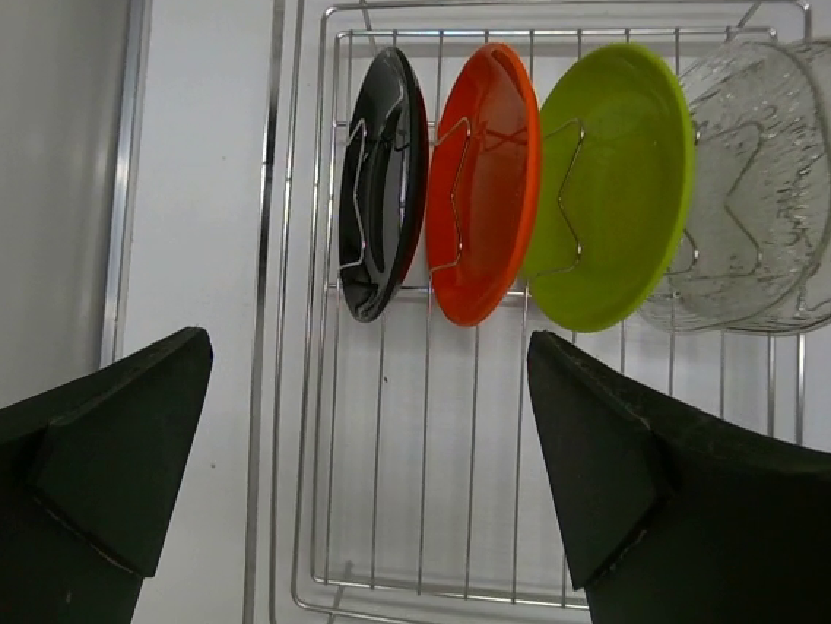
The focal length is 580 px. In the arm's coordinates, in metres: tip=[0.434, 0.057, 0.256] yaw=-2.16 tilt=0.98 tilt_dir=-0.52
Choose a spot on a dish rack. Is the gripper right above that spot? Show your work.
Dish rack: at (402, 503)
Going straight down, the gripper lands at: (417, 335)
Offset right in the picture ≈ -0.010 m
Offset up in the picture ≈ -0.114 m
Picture right, in the arm's axes = (cos(yaw), sin(yaw)) = (cos(-2.16), sin(-2.16)) = (-0.556, -0.831)
Picture up, in the arm's axes = (-sin(yaw), cos(yaw)) = (0.831, -0.556)
Move = offset right * picture right + offset up * picture up = -0.010 * (-0.556, -0.831) + (-0.114) * (0.831, -0.556) = (-0.089, 0.072) m
Target = tip + move = (0.434, 0.057) + (-0.089, 0.072) = (0.345, 0.129) m
Distance to move = sqrt((-0.089)^2 + 0.072^2) = 0.114 m
Lined up (within 0.02 m)? 0.114 >= 0.02, so no
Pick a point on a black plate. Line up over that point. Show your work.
Black plate: at (383, 193)
Going straight down, the gripper lands at: (417, 335)
Offset right in the picture ≈ -0.011 m
Offset up in the picture ≈ 0.072 m
Picture right, in the arm's axes = (cos(yaw), sin(yaw)) = (cos(-2.16), sin(-2.16)) = (-0.556, -0.831)
Picture up, in the arm's axes = (-sin(yaw), cos(yaw)) = (0.831, -0.556)
Move = offset right * picture right + offset up * picture up = -0.011 * (-0.556, -0.831) + 0.072 * (0.831, -0.556) = (0.066, -0.031) m
Target = tip + move = (0.434, 0.057) + (0.066, -0.031) = (0.500, 0.026) m
Distance to move = sqrt(0.066^2 + (-0.031)^2) = 0.073 m
Lined up before moving (within 0.02 m)? 0.073 >= 0.02, so no
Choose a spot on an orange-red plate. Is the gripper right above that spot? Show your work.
Orange-red plate: at (482, 193)
Going straight down, the gripper lands at: (417, 335)
Offset right in the picture ≈ 0.040 m
Offset up in the picture ≈ 0.077 m
Picture right, in the arm's axes = (cos(yaw), sin(yaw)) = (cos(-2.16), sin(-2.16)) = (-0.556, -0.831)
Picture up, in the arm's axes = (-sin(yaw), cos(yaw)) = (0.831, -0.556)
Move = offset right * picture right + offset up * picture up = 0.040 * (-0.556, -0.831) + 0.077 * (0.831, -0.556) = (0.042, -0.076) m
Target = tip + move = (0.434, 0.057) + (0.042, -0.076) = (0.476, -0.019) m
Distance to move = sqrt(0.042^2 + (-0.076)^2) = 0.087 m
Lined up (within 0.02 m)? 0.087 >= 0.02, so no
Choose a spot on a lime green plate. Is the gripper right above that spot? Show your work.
Lime green plate: at (622, 199)
Going straight down, the gripper lands at: (417, 335)
Offset right in the picture ≈ 0.105 m
Offset up in the picture ≈ 0.066 m
Picture right, in the arm's axes = (cos(yaw), sin(yaw)) = (cos(-2.16), sin(-2.16)) = (-0.556, -0.831)
Picture up, in the arm's axes = (-sin(yaw), cos(yaw)) = (0.831, -0.556)
Move = offset right * picture right + offset up * picture up = 0.105 * (-0.556, -0.831) + 0.066 * (0.831, -0.556) = (-0.004, -0.124) m
Target = tip + move = (0.434, 0.057) + (-0.004, -0.124) = (0.430, -0.067) m
Distance to move = sqrt((-0.004)^2 + (-0.124)^2) = 0.124 m
Lined up (within 0.02 m)? 0.124 >= 0.02, so no
